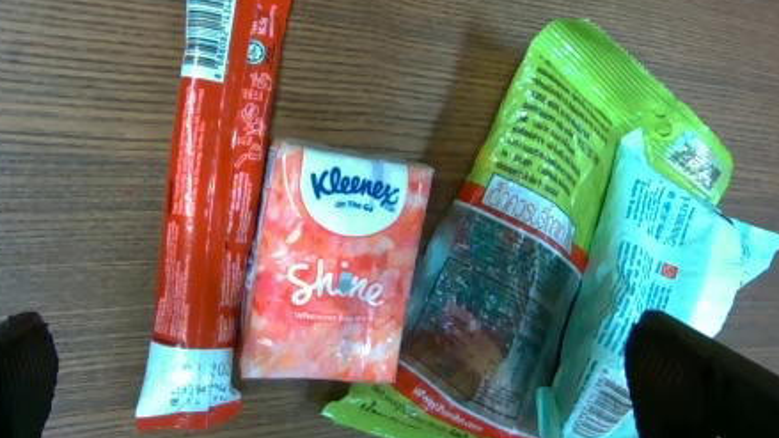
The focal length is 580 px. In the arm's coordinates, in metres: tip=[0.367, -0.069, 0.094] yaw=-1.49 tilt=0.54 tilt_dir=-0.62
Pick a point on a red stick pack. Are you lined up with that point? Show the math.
Red stick pack: at (238, 6)
Going straight down, the gripper lands at: (235, 230)
Offset right in the image ~ 0.003 m
Offset up in the image ~ 0.072 m
Image right, in the arm's axes = (cos(yaw), sin(yaw)) = (cos(-1.49), sin(-1.49)) = (0.081, -0.997)
Image up, in the arm's axes = (-sin(yaw), cos(yaw)) = (0.997, 0.081)
Move = offset right * image right + offset up * image up = 0.003 * (0.081, -0.997) + 0.072 * (0.997, 0.081) = (0.072, 0.003) m
New position = tip + move = (0.367, -0.069) + (0.072, 0.003) = (0.439, -0.066) m
Length of the move = sqrt(0.072**2 + 0.003**2) = 0.072 m
Lined up (within 0.02 m)? 0.072 >= 0.02, so no
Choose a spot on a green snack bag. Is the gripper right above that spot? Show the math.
Green snack bag: at (497, 273)
Going straight down, the gripper lands at: (235, 230)
Offset right in the image ~ 0.092 m
Offset up in the image ~ -0.019 m
Image right, in the arm's axes = (cos(yaw), sin(yaw)) = (cos(-1.49), sin(-1.49)) = (0.081, -0.997)
Image up, in the arm's axes = (-sin(yaw), cos(yaw)) = (0.997, 0.081)
Move = offset right * image right + offset up * image up = 0.092 * (0.081, -0.997) + (-0.019) * (0.997, 0.081) = (-0.011, -0.093) m
New position = tip + move = (0.367, -0.069) + (-0.011, -0.093) = (0.356, -0.162) m
Length of the move = sqrt((-0.011)**2 + (-0.093)**2) = 0.094 m
Lined up (within 0.02 m)? 0.094 >= 0.02, so no
